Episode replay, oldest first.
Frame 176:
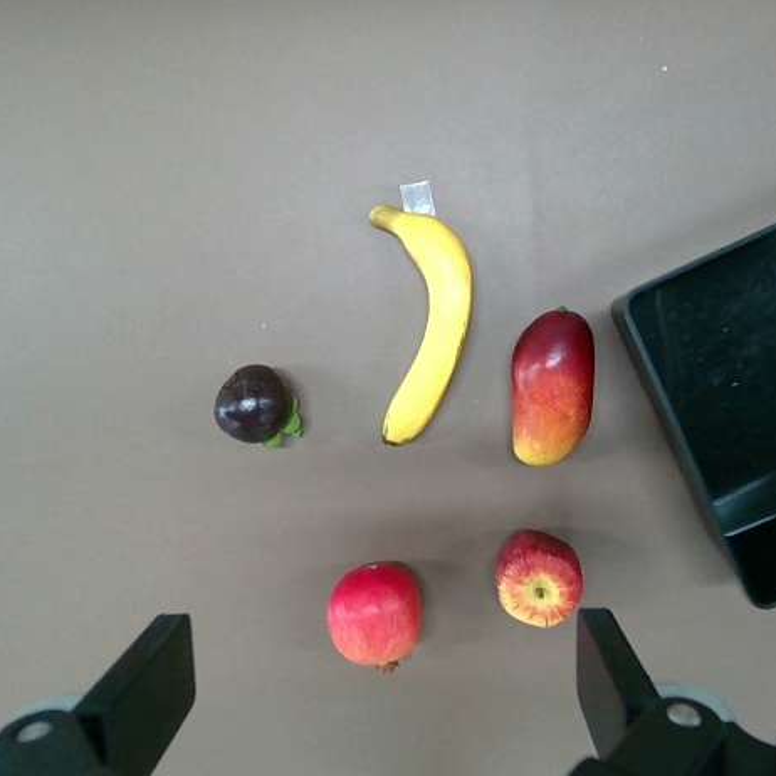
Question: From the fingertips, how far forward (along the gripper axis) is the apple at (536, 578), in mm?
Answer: about 322 millimeters

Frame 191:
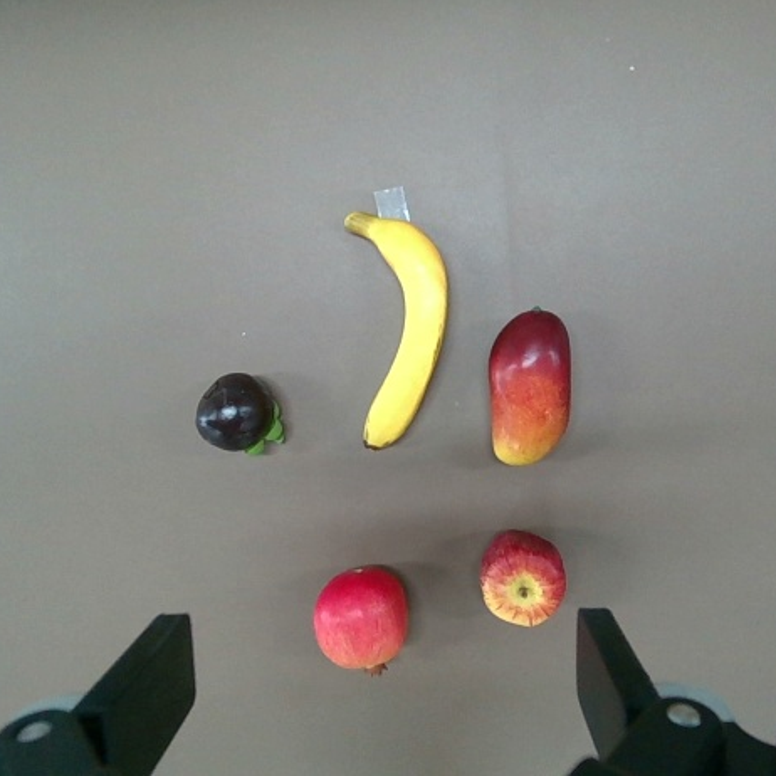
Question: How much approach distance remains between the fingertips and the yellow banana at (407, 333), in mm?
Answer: about 351 millimeters

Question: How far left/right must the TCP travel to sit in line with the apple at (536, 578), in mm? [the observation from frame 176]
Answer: right: 91 millimeters

